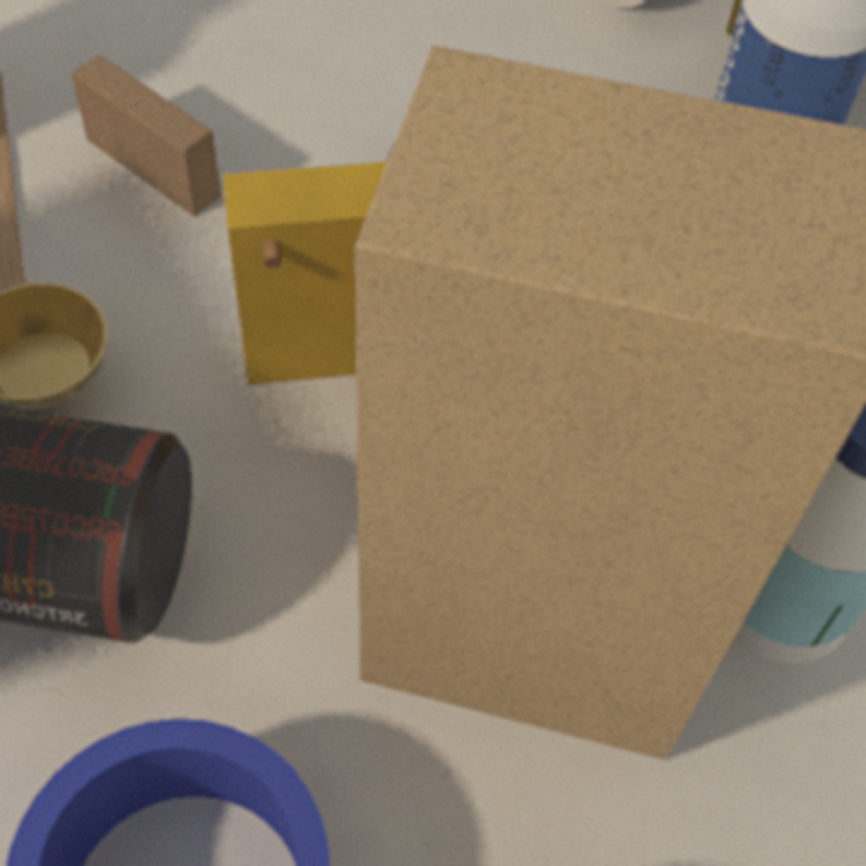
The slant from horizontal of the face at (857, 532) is 62 deg.
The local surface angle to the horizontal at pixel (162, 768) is 90 deg.
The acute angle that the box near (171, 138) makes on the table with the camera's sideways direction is 40 deg.
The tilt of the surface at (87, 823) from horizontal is 90 deg.
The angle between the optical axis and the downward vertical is 33 deg.
